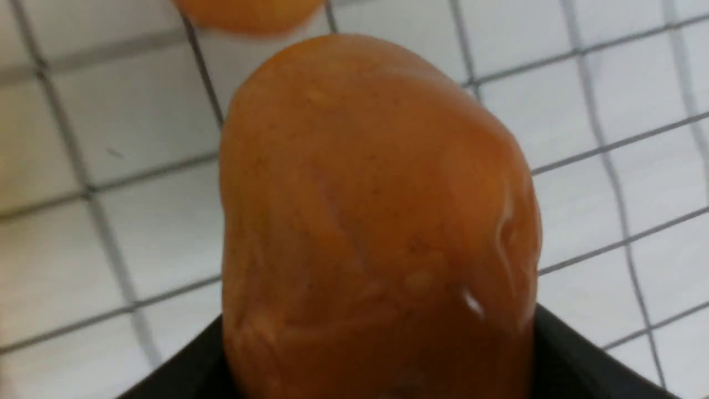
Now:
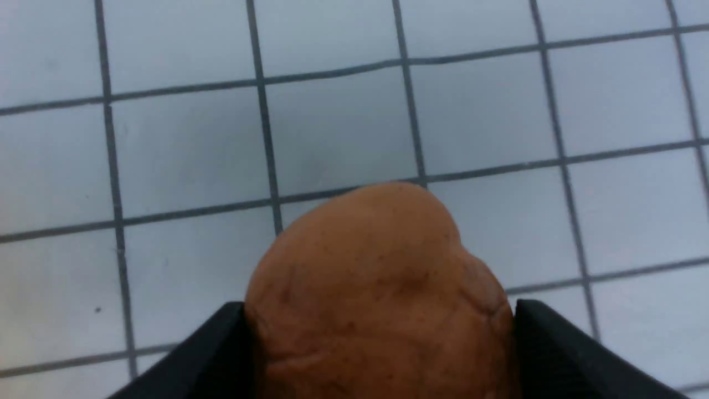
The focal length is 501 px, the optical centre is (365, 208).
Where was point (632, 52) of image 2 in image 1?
out of view
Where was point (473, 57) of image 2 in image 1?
out of view
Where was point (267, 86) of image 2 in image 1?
out of view
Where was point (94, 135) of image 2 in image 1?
out of view
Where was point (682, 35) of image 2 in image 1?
out of view
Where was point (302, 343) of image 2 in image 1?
moved
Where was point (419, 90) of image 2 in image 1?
out of view
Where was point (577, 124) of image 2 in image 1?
out of view
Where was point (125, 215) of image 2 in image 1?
out of view
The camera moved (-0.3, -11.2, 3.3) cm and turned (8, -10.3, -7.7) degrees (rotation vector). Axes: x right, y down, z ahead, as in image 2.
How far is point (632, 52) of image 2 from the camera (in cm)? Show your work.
In image 1: out of view, so can't triangulate
Estimated depth ≈ 23.5 cm
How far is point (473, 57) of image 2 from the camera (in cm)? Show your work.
In image 1: out of view, so can't triangulate
Estimated depth ≈ 23.0 cm
